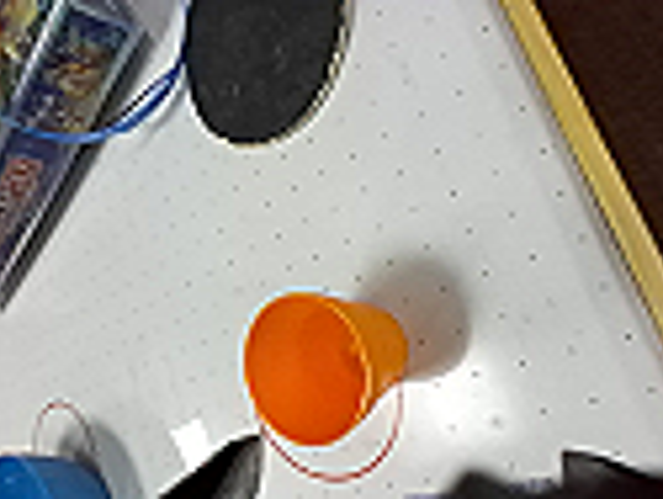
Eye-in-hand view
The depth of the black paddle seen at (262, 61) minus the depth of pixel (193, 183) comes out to -0.060 m.
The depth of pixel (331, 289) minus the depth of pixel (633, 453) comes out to 0.096 m.
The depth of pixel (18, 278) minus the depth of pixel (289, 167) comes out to 0.228 m.
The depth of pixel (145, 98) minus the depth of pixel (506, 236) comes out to 0.157 m.
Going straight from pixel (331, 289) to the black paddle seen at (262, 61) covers 0.167 m.
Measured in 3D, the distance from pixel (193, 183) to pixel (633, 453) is 0.345 m.
